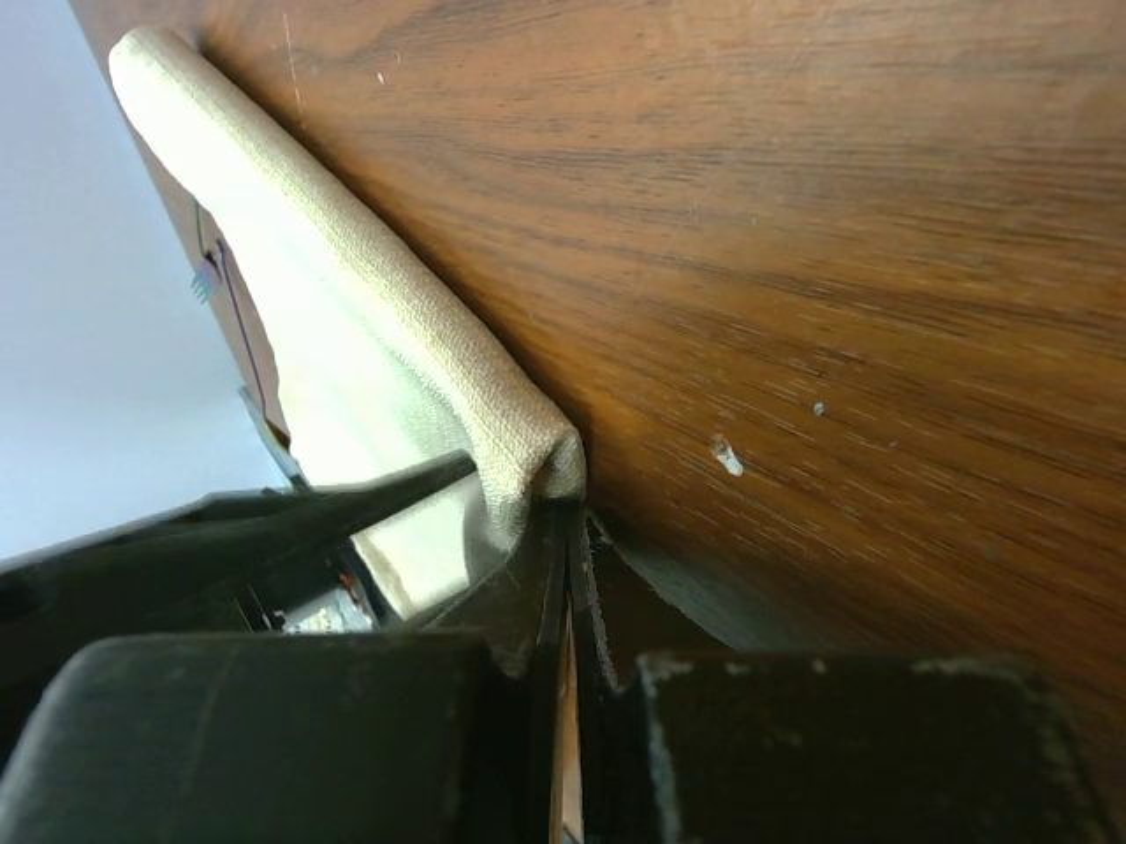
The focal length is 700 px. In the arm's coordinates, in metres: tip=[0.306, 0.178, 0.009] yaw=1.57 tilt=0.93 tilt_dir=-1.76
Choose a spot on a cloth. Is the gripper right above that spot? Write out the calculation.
Cloth: pixel (396, 378)
Spot straight below the gripper: (579, 511)
Offset right in the picture ≈ -0.069 m
Offset up in the picture ≈ -0.002 m
Picture right, in the arm's axes = (cos(yaw), sin(yaw)) = (cos(1.57), sin(1.57)) = (0.001, 1.000)
Picture up, in the arm's axes = (-sin(yaw), cos(yaw)) = (-1.000, 0.001)
Move = offset right * picture right + offset up * picture up = -0.069 * (0.001, 1.000) + (-0.002) * (-1.000, 0.001) = (0.002, -0.069) m
Goal = tip + move = (0.306, 0.178) + (0.002, -0.069) = (0.308, 0.109) m
Length of the move = sqrt(0.002^2 + (-0.069)^2) = 0.069 m
Lined up (within 0.02 m)? 0.069 >= 0.02, so no
